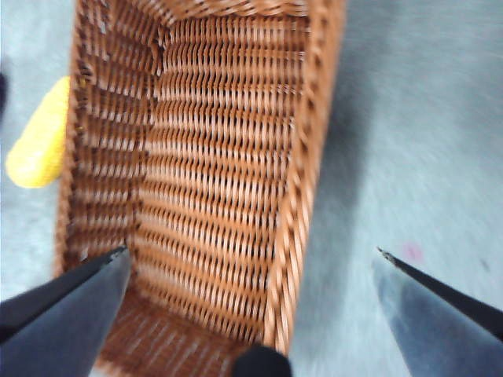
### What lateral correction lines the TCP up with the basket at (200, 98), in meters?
left: 0.042 meters

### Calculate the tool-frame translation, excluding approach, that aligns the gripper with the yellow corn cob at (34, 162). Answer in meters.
left: 0.196 meters, then down: 0.021 meters

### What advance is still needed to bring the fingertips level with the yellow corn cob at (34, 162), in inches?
approximately 7.3 inches

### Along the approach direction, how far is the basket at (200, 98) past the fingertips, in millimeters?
approximately 150 millimeters

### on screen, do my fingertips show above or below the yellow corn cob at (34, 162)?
below

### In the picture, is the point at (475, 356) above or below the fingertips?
below

